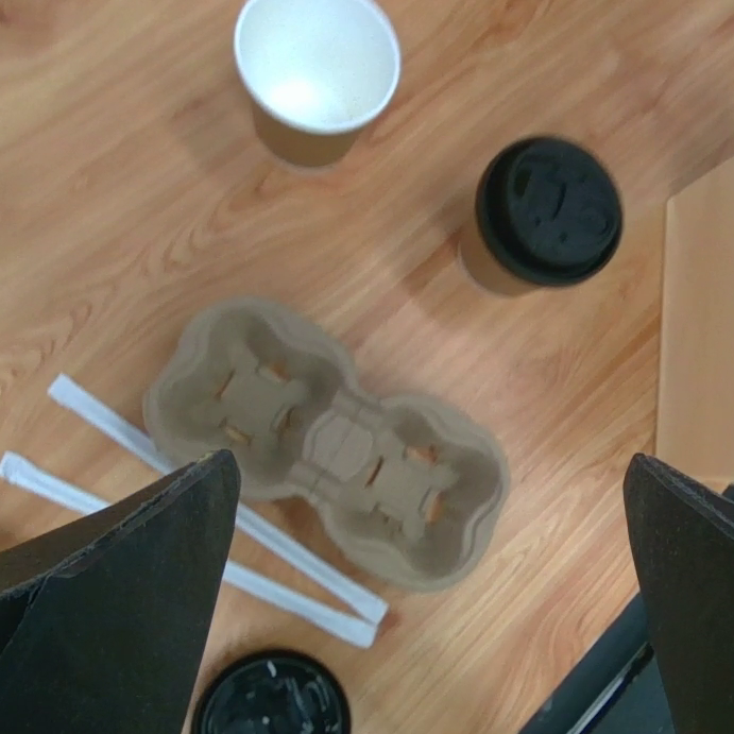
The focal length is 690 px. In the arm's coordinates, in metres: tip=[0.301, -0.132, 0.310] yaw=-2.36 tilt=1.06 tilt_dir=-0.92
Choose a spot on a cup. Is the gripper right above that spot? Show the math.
Cup: pixel (319, 51)
Where the gripper would land: (328, 492)
Error right in the image ≈ -0.019 m
Error up in the image ≈ 0.235 m
Image right, in the arm's axes = (cos(yaw), sin(yaw)) = (cos(-2.36), sin(-2.36)) = (-0.710, -0.704)
Image up, in the arm's axes = (-sin(yaw), cos(yaw)) = (0.704, -0.710)
Move = error right · image right + error up · image up = -0.019 · (-0.710, -0.704) + 0.235 · (0.704, -0.710) = (0.179, -0.153) m
New position = tip + move = (0.301, -0.132) + (0.179, -0.153) = (0.480, -0.285) m
Distance to move = √(0.179² + (-0.153)²) = 0.235 m
Lined up (within 0.02 m)? 0.235 ≥ 0.02, so no
